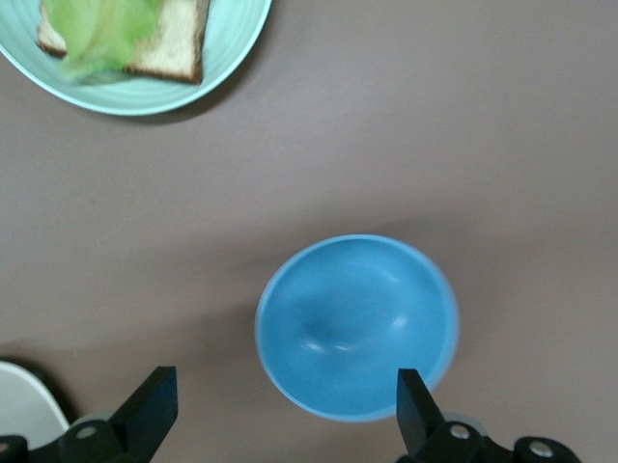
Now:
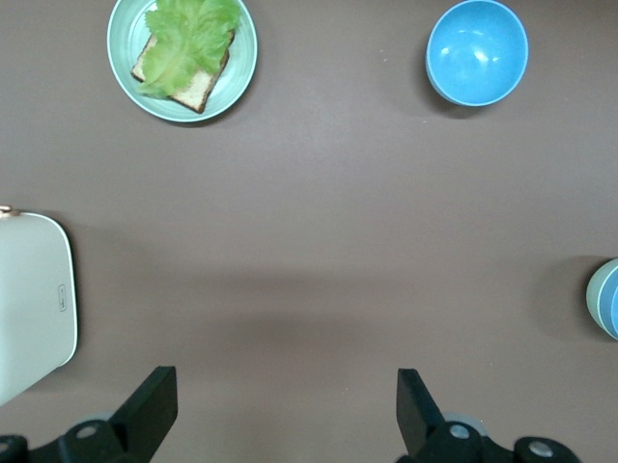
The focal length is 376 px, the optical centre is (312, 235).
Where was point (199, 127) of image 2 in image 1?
[202, 114]
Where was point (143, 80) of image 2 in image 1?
[65, 51]
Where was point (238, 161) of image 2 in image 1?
[294, 153]
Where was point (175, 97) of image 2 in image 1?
[140, 67]
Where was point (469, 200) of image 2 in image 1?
out of view
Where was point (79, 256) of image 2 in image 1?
[76, 400]
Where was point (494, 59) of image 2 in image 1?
out of view
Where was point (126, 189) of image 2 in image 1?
[112, 267]
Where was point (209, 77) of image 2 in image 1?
[191, 4]
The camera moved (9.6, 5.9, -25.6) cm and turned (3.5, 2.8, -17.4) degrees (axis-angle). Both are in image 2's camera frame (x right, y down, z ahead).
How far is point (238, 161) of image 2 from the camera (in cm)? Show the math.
Same point in image 1: (294, 153)
Lens distortion: small
Corrected for the turn = (294, 153) rotated by (-3.5, -2.8, 17.4) degrees = (298, 172)
Disparity in x = 298 - 238 = 60 px
Pixels from centre = 298 - 312 = -14 px
Depth = (focal length * move right - pixels from centre * move ahead) / disparity = (376 * 9.6 - (-14) * (-25.6)) / 60 = (3609.6 - 358.4) / 60 = 3251.2 / 60 = 54.2 cm
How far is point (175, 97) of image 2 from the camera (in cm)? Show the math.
Same point in image 1: (140, 67)
Lens distortion: small
Corrected for the turn = (140, 67) rotated by (-3.5, -2.8, 17.4) degrees = (178, 45)
Disparity in y = 45 - 97 = -52 px
Pixels from centre = 45 - 235 = -190 px
Depth = (focal length * move down - pixels from centre * move ahead) / disparity = (376 * 5.9 - (-190) * (-25.6)) / (-52) = (2218.4 - 4864) / (-52) = -2645.6 / (-52) = 50.9 cm
